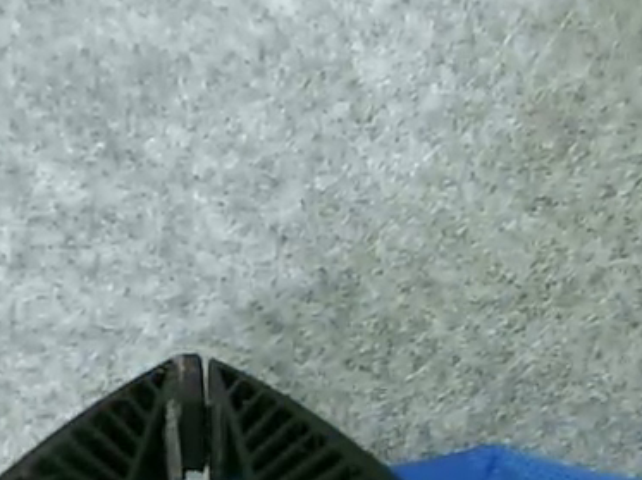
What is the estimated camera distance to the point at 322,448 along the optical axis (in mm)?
102

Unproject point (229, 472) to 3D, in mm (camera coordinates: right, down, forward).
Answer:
(-12, 32, 105)

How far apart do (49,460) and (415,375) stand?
74 millimetres

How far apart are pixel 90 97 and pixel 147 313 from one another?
3.9 centimetres

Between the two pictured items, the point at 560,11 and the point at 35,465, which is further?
the point at 560,11

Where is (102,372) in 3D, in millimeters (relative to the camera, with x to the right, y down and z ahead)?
(-39, 24, 136)

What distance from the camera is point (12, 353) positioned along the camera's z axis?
132 millimetres

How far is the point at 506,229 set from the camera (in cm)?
14.9

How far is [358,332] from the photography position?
0.146 meters

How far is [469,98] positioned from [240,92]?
0.135 ft

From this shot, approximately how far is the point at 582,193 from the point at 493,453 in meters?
0.052

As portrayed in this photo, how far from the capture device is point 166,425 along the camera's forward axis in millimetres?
111

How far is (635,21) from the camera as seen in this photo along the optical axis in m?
0.148

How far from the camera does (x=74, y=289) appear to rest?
0.436ft

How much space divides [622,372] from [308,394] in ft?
0.201

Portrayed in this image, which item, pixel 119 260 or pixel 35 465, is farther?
pixel 119 260

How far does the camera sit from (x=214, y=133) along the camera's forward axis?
0.443 ft

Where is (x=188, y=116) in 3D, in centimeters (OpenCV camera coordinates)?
(-2.3, -2.1, 13.4)

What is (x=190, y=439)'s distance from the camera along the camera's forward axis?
0.114 metres

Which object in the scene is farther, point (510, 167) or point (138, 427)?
point (510, 167)

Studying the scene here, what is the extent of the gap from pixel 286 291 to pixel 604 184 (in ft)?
0.204
